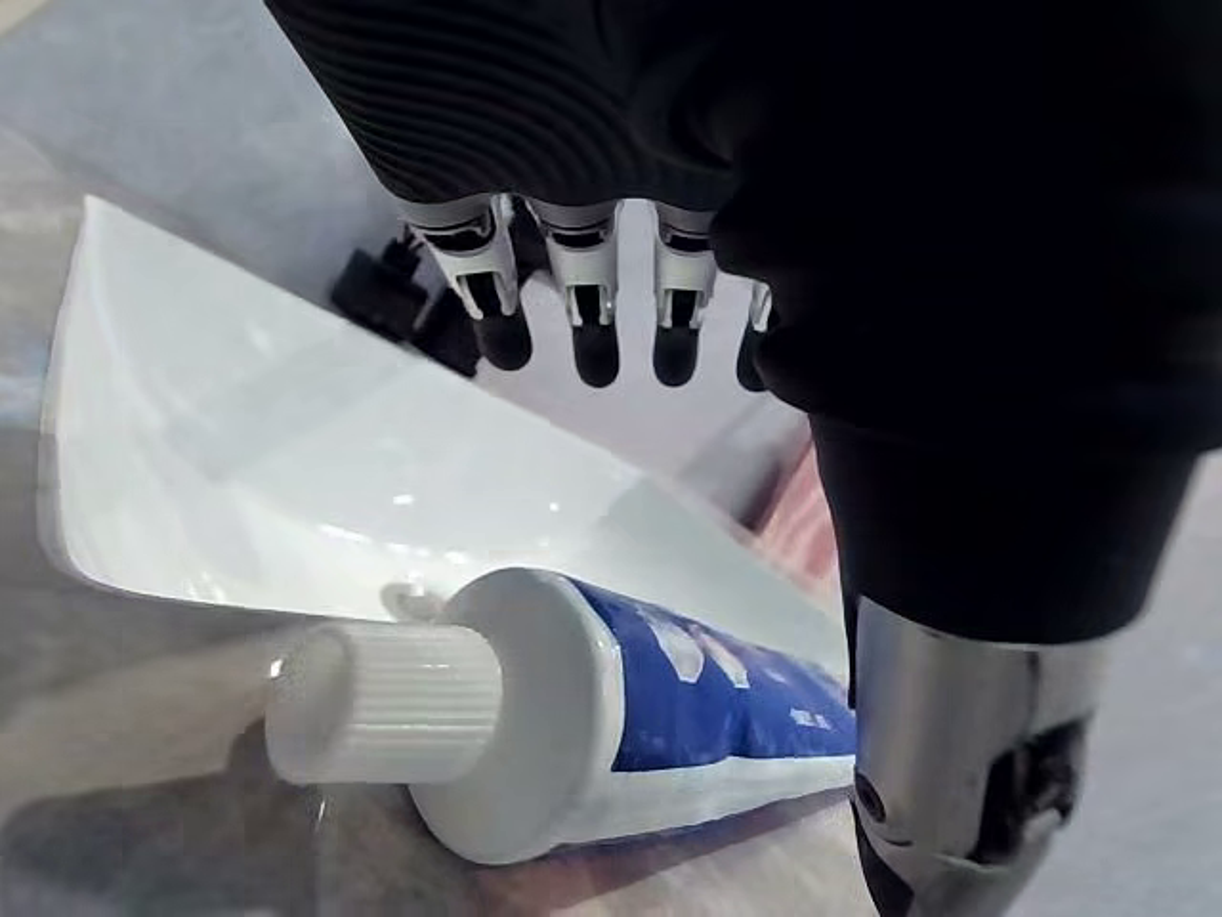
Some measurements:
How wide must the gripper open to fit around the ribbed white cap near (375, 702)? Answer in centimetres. 1.6
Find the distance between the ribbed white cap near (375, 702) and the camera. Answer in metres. 0.060
